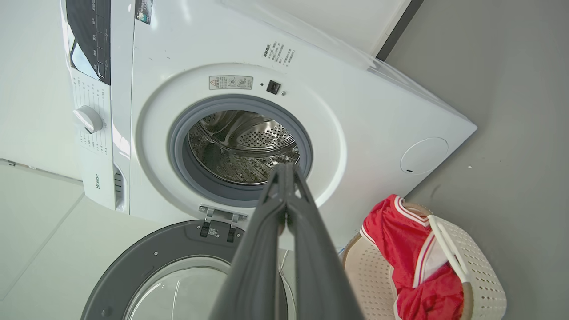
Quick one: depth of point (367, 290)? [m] 0.553 m
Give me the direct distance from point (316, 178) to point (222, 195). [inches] 10.6 in
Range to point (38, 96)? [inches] 35.9 in
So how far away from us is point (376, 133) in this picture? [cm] 46.6 cm
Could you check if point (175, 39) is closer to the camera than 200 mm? no
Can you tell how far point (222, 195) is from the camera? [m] 0.619 m
